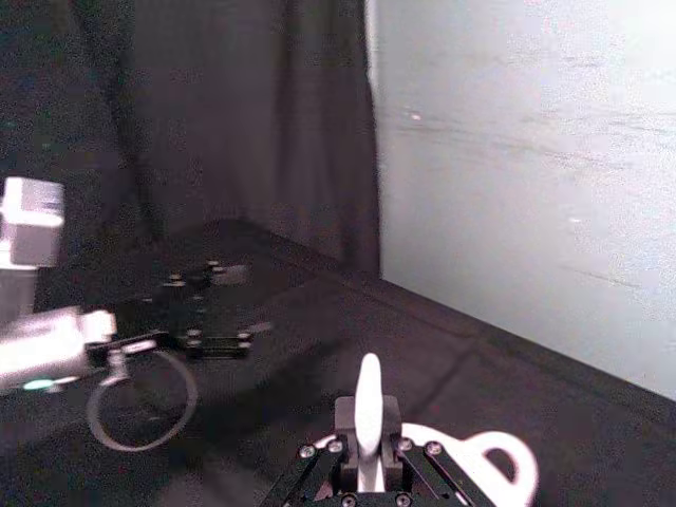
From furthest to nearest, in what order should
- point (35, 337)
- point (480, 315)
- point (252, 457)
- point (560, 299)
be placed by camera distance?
1. point (480, 315)
2. point (560, 299)
3. point (252, 457)
4. point (35, 337)

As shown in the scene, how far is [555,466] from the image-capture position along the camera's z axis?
0.350 m

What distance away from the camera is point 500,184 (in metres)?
0.749

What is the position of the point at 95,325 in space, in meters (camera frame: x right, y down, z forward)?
(-0.199, 0.059, 0.341)

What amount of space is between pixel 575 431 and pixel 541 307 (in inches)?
17.52

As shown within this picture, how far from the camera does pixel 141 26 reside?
2.147 ft

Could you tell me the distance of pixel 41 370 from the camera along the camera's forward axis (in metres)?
0.314

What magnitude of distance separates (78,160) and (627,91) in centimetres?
82.7

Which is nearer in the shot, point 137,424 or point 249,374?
point 137,424

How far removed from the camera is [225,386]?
45.2 centimetres

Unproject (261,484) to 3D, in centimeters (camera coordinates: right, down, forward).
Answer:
(-6.4, 19.5, 34.9)

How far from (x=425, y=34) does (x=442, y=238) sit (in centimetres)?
39.3

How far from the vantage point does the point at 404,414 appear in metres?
0.407

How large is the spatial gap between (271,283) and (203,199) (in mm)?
301

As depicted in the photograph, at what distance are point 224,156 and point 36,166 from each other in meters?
0.309

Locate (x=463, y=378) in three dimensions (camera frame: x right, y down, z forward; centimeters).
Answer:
(13.4, 13.2, 44.0)

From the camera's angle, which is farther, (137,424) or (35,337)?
(137,424)

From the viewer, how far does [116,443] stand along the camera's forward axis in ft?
1.280

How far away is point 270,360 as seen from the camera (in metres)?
0.484

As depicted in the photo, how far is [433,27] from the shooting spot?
0.727 metres

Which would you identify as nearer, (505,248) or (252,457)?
(252,457)

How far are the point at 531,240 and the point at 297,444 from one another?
56.8cm

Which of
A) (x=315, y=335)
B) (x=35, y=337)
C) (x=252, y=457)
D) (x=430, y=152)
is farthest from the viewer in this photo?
(x=430, y=152)
